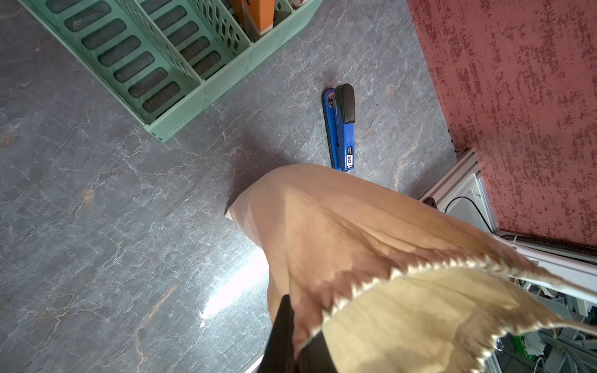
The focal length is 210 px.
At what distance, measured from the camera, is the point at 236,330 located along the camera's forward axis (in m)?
0.368

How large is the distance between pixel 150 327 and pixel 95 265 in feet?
0.382

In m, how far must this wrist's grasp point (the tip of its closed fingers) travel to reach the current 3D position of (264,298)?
0.329

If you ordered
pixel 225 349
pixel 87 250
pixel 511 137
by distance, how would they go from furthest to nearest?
1. pixel 511 137
2. pixel 225 349
3. pixel 87 250

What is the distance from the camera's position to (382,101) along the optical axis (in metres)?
0.476

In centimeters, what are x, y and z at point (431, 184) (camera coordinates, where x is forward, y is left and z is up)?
(54.9, -35.4, 0.2)

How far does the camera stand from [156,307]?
32.0cm

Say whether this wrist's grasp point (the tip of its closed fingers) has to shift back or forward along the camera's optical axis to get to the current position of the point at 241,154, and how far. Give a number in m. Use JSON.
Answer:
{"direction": "forward", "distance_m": 0.265}

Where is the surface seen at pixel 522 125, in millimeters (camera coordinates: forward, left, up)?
(496, -536, 133)

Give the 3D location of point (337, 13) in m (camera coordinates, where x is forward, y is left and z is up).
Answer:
(0.423, -0.083, 0.325)

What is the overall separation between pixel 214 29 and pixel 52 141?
25.6 centimetres

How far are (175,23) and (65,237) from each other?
31.8cm

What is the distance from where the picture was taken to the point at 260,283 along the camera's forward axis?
0.382 m

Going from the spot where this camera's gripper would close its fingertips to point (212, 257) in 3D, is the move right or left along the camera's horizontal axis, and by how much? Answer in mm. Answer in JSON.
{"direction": "left", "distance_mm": 139}

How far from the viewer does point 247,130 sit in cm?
36.3

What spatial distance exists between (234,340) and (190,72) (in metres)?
0.403

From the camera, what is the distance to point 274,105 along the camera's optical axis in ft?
1.245

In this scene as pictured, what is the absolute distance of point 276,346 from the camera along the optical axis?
65 mm

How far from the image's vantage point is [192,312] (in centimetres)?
33.9

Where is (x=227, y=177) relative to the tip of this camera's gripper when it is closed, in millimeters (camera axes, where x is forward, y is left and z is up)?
(257, 116, 63)

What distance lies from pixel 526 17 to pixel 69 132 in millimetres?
796

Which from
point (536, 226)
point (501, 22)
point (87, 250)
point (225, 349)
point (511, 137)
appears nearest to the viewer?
point (87, 250)

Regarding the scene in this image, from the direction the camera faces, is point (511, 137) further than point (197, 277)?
Yes

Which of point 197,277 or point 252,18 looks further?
point 197,277

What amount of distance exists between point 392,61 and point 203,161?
0.461m

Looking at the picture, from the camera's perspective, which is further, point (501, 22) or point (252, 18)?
point (501, 22)

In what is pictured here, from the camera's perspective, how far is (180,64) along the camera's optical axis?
26.6 centimetres
